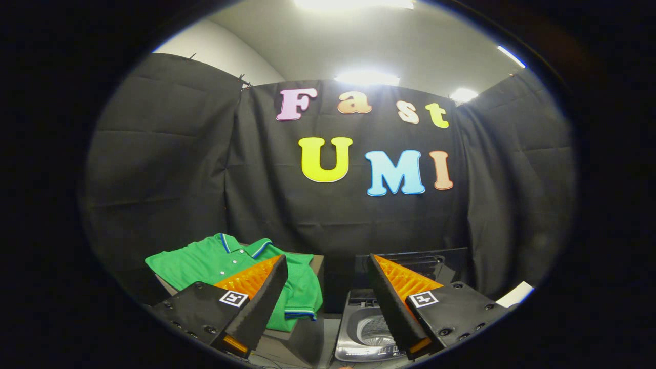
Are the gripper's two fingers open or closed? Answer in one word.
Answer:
Open
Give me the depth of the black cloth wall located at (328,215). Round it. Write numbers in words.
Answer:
Ninety-six centimetres
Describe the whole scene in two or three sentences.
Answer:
A gripper with two orange-padded fingers reaches toward a work area where a green polo shirt lies on the left and a dark plastic object sits near the middle. Black cloth hangs around the area, with colorful letters spelling "Fast UMI" on it. Bright ceiling lights shine above.
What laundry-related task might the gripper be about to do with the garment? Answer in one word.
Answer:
Folding
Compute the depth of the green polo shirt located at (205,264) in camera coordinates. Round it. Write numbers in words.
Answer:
Twenty-six centimetres
